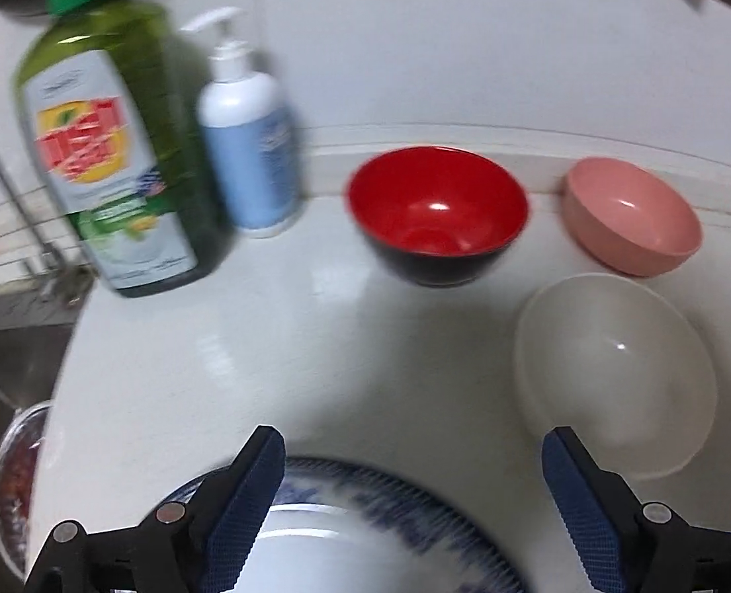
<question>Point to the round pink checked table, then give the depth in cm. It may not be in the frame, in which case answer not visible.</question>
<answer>not visible</answer>
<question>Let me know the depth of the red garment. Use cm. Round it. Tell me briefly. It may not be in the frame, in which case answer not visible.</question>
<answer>not visible</answer>
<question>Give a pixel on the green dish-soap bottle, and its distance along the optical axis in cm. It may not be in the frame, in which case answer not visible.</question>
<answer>(113, 152), 19 centimetres</answer>
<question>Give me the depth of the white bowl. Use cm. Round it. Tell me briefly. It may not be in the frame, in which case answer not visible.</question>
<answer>22 centimetres.</answer>
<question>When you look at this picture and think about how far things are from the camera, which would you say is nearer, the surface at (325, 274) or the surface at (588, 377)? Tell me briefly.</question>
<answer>The surface at (588, 377) is nearer.</answer>
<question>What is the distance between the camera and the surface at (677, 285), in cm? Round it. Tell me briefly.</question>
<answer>I'd estimate 27 centimetres.</answer>
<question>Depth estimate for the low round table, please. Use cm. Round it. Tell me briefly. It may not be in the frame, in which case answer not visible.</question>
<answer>not visible</answer>
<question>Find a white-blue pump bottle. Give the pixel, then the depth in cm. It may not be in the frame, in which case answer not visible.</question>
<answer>(249, 132), 24 centimetres</answer>
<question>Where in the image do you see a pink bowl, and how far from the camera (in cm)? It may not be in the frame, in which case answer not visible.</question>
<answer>(633, 218), 29 centimetres</answer>
